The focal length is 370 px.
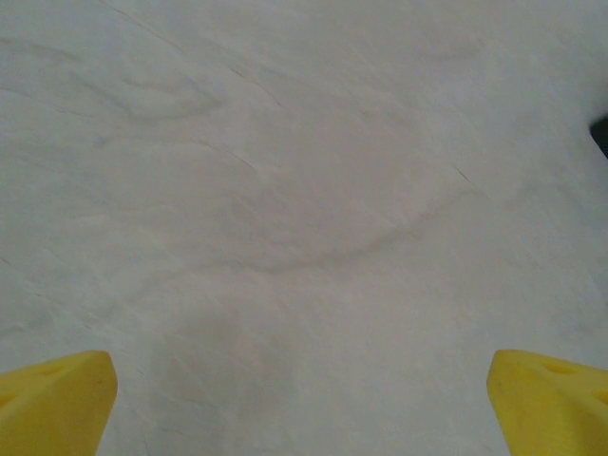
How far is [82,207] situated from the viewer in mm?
225

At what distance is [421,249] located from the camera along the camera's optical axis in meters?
0.267

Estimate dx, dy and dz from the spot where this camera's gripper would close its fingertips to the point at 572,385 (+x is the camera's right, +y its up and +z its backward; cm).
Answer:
(5.1, 0.6, 2.3)

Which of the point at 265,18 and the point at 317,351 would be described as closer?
the point at 317,351

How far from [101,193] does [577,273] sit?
0.353 m

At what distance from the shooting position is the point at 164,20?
0.882ft

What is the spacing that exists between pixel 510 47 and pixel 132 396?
411mm

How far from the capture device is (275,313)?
234mm

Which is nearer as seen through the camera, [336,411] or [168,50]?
[336,411]

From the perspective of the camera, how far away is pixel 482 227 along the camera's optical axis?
28.3cm

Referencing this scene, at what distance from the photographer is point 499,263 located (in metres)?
0.278

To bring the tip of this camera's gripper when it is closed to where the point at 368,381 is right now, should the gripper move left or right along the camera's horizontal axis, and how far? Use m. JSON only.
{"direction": "right", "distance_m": 0.043}

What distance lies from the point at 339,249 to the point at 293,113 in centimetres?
10.5

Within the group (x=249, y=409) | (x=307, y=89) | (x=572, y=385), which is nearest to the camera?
(x=572, y=385)

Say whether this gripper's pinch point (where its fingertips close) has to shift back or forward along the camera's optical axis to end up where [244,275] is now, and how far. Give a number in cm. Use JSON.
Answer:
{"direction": "forward", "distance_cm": 14.4}

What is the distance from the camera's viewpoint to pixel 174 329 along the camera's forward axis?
22.0cm

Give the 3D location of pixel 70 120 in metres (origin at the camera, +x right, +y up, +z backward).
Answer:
(-0.146, 0.070, -0.237)

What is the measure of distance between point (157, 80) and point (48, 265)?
0.139 meters

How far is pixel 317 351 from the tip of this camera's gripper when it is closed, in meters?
0.148

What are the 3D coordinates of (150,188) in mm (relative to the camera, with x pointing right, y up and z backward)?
(-94, 26, -237)

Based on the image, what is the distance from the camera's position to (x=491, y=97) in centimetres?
31.9

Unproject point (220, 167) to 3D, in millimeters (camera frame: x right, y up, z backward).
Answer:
(-52, 41, -250)

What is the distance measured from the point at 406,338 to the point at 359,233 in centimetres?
7.7

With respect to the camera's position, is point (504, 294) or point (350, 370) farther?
point (504, 294)

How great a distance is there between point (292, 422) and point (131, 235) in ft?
0.488

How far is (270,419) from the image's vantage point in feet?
0.717

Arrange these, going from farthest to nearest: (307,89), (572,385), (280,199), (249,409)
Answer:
(307,89) → (280,199) → (249,409) → (572,385)
